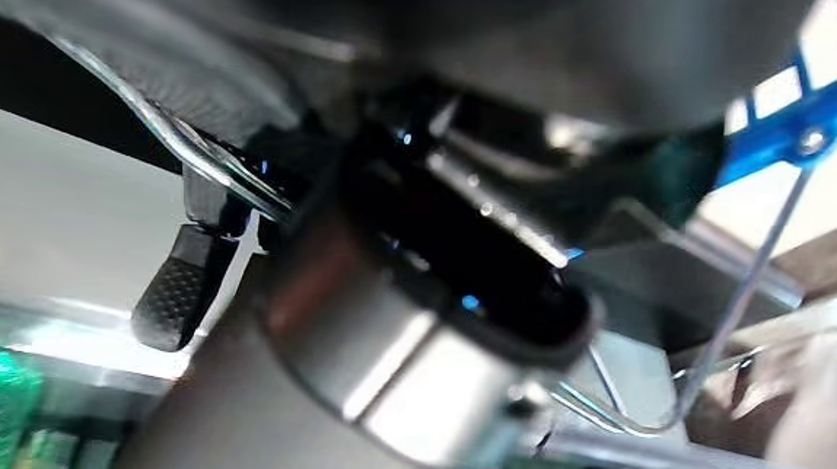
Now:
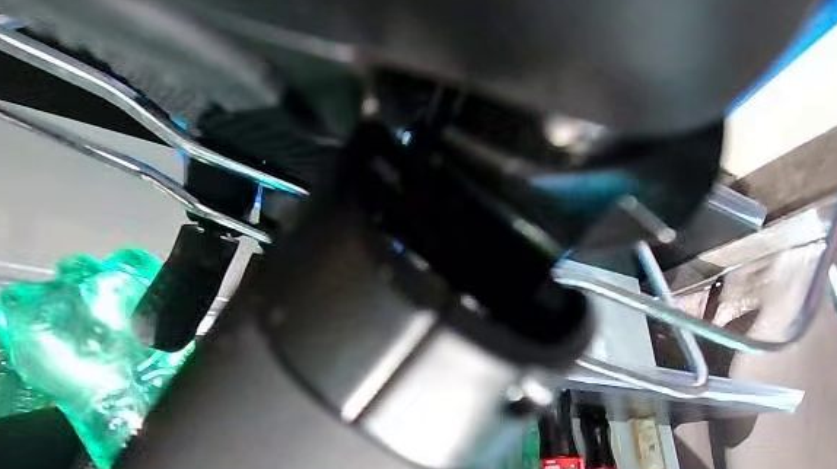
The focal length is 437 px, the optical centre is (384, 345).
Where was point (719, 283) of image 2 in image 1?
[748, 362]
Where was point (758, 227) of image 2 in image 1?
[793, 309]
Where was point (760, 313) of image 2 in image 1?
[794, 398]
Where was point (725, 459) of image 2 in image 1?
out of view
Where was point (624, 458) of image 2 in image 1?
out of view
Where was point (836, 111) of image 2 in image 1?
out of view
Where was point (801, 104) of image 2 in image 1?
out of view
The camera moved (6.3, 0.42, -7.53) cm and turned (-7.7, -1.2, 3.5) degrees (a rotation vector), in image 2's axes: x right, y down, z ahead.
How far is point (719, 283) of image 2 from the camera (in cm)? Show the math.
Match in image 1: (748, 362)
Lens distortion: small
Corrected for the turn = (748, 362) rotated by (7.7, 1.2, -3.5) degrees = (765, 280)
Disparity in x = 765 − 719 = 46 px
Pixels from centre = 765 − 384 = 381 px
Depth = (focal length × move right − pixels from centre × move ahead) / disparity = (437 × 6.3 − 381 × (-7.53)) / 46 = (2753.1 − (-2868.93)) / 46 = 5622.03 / 46 = 122.2 cm
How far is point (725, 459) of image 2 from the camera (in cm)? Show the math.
Match in image 1: out of view, so can't triangulate
Depth ≈ 118.9 cm
